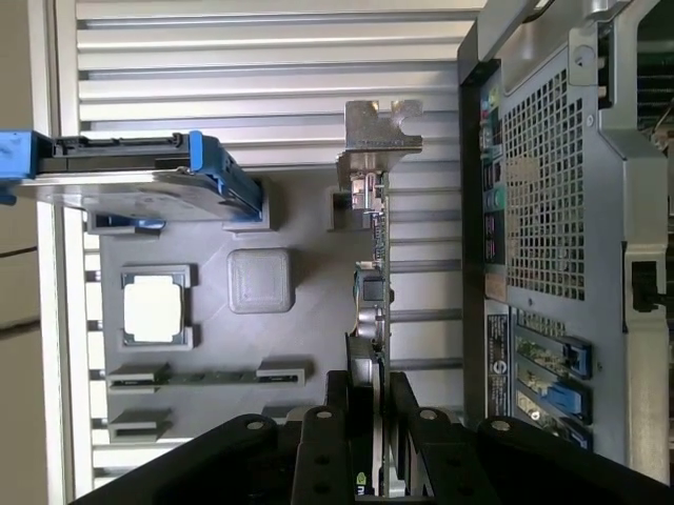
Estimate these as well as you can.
**Question:** Looking at this photo, what's the depth of the gpu at (375,284)?
**Answer:** The gpu at (375,284) appears at a camera distance of 17.0 centimeters.

**Question:** Looking at this photo, what's the depth of the surface at (635,103)?
**Answer:** The surface at (635,103) appears at a camera distance of 17.3 centimeters.

**Question:** Looking at this photo, what's the depth of the surface at (571,40)?
**Answer:** The surface at (571,40) appears at a camera distance of 17.2 centimeters.

**Question:** Looking at this photo, what's the depth of the surface at (500,283)?
**Answer:** The surface at (500,283) appears at a camera distance of 28.0 centimeters.

**Question:** Looking at this photo, what's the depth of the surface at (209,133)?
**Answer:** The surface at (209,133) appears at a camera distance of 32.7 centimeters.

**Question:** Looking at this photo, what's the depth of the surface at (464,168)?
**Answer:** The surface at (464,168) appears at a camera distance of 30.6 centimeters.

